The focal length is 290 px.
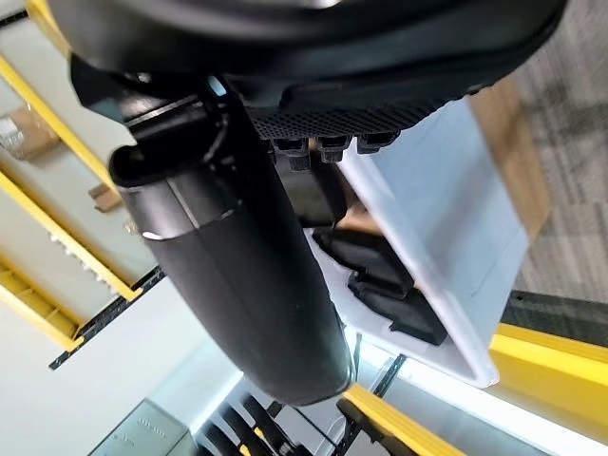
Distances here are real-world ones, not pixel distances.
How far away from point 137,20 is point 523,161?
78.2cm

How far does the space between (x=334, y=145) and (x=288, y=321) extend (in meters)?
0.099

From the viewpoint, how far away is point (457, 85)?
0.066 meters

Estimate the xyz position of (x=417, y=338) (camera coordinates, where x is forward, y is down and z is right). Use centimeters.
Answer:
(63.8, 22.9, 25.4)

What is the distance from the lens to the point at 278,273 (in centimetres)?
7.7

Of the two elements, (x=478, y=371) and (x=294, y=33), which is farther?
(x=478, y=371)

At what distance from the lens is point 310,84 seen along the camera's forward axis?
6.7 centimetres

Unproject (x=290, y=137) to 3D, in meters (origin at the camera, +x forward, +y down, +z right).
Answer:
(0.111, -0.038, -0.005)

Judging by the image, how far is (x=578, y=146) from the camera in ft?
1.837

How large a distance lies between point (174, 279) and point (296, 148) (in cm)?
8.7

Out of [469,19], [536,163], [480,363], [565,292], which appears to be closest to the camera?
[469,19]

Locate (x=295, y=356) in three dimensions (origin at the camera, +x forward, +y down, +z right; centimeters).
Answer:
(8.8, 3.7, -0.2)

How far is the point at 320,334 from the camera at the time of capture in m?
0.091

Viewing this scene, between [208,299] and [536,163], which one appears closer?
[208,299]

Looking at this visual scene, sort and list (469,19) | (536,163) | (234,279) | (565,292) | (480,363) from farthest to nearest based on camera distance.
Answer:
(565,292) → (536,163) → (480,363) → (234,279) → (469,19)

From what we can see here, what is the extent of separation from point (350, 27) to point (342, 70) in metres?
0.010

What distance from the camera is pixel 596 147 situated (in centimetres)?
54.1

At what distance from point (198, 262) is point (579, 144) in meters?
0.768

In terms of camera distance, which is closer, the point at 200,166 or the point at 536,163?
the point at 200,166

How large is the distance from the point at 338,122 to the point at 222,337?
75 mm

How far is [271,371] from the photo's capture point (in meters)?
0.090

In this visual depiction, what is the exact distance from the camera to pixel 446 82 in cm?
6.5

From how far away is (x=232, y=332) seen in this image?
0.269 feet
